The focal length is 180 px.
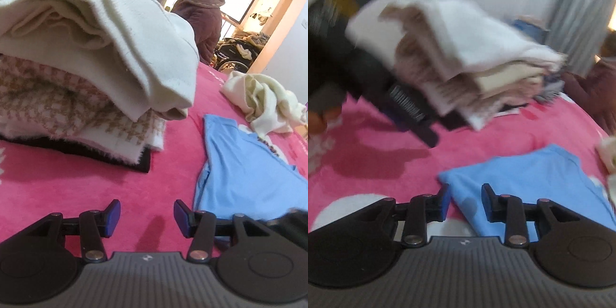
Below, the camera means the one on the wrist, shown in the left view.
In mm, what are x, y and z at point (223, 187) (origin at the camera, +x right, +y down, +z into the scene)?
(99, 47, 239)

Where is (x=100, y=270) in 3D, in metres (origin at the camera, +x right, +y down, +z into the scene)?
(-0.019, 0.041, 0.051)

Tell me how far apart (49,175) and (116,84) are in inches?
4.63

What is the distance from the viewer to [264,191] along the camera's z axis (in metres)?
0.276

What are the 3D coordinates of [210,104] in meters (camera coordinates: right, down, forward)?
(0.144, -0.128, 0.428)

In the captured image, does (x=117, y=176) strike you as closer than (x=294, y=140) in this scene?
Yes

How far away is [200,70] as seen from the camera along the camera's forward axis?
0.593 meters

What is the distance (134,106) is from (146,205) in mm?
105

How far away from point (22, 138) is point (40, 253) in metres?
0.165

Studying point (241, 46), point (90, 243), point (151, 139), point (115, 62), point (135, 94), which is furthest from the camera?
point (241, 46)

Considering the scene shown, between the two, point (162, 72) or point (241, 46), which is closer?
point (162, 72)

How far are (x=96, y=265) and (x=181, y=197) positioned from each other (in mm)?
164

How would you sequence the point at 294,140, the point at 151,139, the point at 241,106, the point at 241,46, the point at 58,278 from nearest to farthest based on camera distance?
1. the point at 58,278
2. the point at 151,139
3. the point at 241,106
4. the point at 294,140
5. the point at 241,46

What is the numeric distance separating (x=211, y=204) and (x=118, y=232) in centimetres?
12.1

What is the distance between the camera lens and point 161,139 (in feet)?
0.796

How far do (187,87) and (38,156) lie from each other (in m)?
0.167

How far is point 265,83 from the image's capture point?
44.2 cm

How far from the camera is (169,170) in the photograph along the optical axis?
0.751 ft

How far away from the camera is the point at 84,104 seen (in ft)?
0.496

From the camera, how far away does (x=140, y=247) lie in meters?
0.152

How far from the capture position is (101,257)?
5.8 centimetres

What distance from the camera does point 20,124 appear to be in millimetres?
140

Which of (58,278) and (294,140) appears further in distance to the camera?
(294,140)
